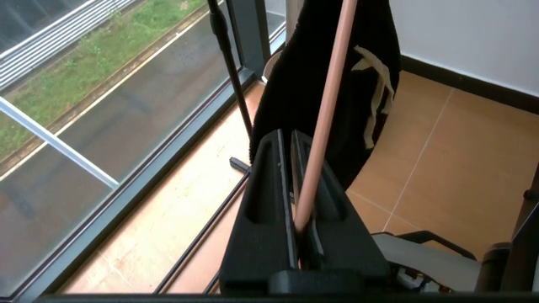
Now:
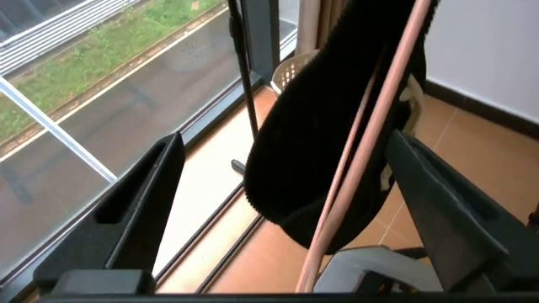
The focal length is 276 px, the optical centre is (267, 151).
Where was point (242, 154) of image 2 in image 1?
[239, 151]
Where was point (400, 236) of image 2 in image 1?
[403, 221]
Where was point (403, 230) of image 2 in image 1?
[406, 213]
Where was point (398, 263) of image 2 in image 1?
[404, 247]
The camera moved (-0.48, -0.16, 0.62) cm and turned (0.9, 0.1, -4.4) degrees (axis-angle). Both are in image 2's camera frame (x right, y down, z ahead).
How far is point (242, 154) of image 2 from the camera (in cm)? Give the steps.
Match in image 1: (239, 151)
Lens distortion: small
Corrected for the turn = (239, 151) rotated by (-0.9, -0.1, 4.4) degrees = (238, 153)
Shift in x = 238 - 242 = -4 px, too small to triangulate
Depth by eye ≈ 149.1 cm
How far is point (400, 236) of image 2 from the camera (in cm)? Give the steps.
Match in image 1: (403, 221)
Lens distortion: small
Corrected for the turn = (403, 221) rotated by (-0.9, -0.1, 4.4) degrees = (397, 236)
Shift in x = 397 - 400 = -3 px, too small to triangulate
Depth by eye ≈ 120.9 cm
